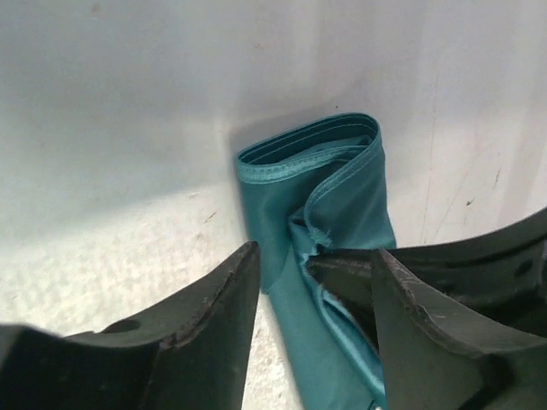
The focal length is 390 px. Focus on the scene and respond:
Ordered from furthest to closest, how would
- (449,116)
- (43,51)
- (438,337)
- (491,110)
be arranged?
(491,110), (449,116), (43,51), (438,337)

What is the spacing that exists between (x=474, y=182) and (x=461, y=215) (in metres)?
0.030

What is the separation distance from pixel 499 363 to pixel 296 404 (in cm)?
25.6

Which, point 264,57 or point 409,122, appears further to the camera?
point 409,122

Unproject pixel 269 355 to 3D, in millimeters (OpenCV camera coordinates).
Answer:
(-2, 89, 233)

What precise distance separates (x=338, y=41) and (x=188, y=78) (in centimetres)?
7.6

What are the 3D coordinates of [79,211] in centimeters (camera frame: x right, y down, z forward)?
(-6.6, 0.2, 14.3)

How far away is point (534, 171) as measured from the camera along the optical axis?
39.4cm

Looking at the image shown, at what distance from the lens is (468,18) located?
23.5 cm

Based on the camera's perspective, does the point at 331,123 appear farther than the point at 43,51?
Yes

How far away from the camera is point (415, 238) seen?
289 mm

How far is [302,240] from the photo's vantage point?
7.66 inches

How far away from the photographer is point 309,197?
184mm

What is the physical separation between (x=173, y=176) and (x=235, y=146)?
29mm

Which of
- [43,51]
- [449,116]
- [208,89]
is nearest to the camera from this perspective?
[43,51]

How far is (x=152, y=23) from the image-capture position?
0.135 m

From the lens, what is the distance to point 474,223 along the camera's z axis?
34.4 centimetres

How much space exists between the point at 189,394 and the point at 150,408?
1.2 centimetres

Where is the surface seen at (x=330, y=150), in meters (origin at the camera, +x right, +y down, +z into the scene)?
(0.027, -0.026, 0.185)

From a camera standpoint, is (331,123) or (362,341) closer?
(331,123)

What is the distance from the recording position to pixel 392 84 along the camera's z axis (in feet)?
0.700

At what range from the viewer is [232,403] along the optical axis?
102mm

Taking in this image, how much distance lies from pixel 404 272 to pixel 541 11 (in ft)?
0.989
